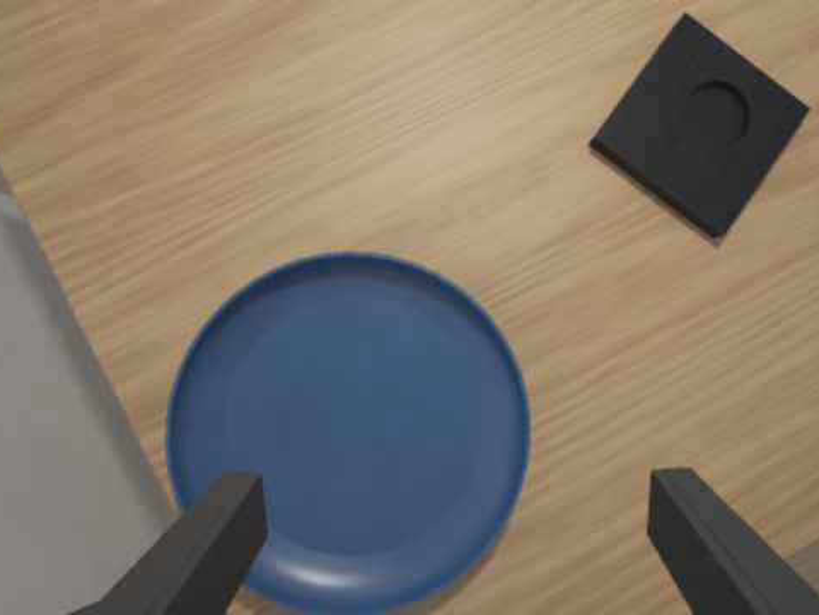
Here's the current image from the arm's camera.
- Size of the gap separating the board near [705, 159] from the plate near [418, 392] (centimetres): 12.5cm
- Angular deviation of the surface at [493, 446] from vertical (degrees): 63 degrees
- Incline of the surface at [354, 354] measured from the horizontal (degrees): 0 degrees
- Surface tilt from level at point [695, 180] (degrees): 0 degrees
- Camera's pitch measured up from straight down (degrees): 3 degrees
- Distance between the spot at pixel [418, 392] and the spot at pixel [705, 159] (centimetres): 22.4cm
